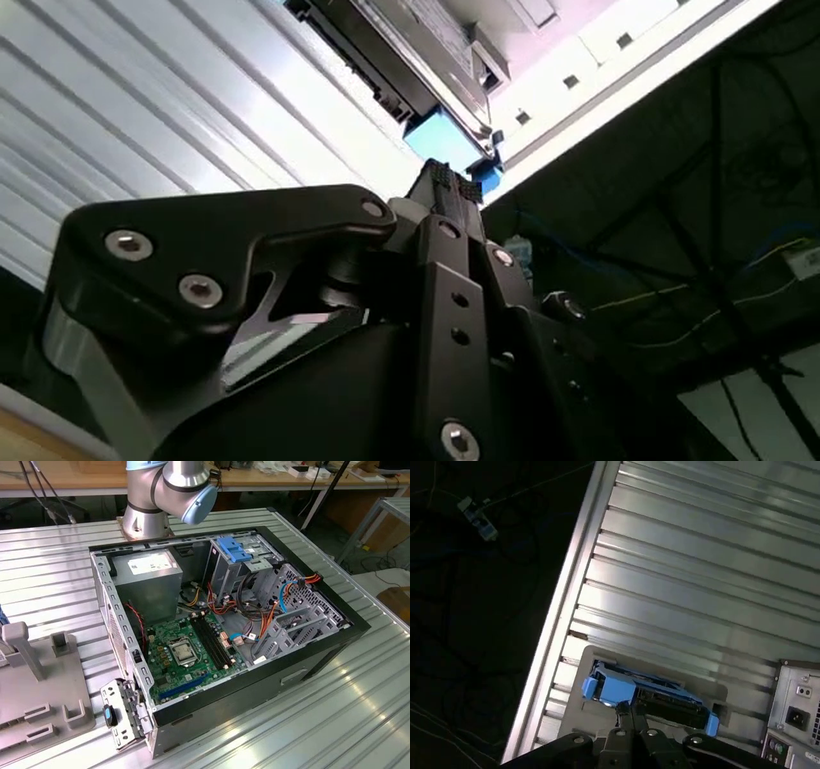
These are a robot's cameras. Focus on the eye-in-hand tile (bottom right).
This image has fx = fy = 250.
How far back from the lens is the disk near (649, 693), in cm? 21.5
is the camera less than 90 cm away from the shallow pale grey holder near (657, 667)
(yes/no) yes
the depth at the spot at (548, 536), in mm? 1226
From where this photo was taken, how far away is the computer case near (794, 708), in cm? 33.7
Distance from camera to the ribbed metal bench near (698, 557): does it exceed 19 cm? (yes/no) yes
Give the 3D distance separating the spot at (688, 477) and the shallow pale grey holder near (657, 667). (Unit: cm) 30.0
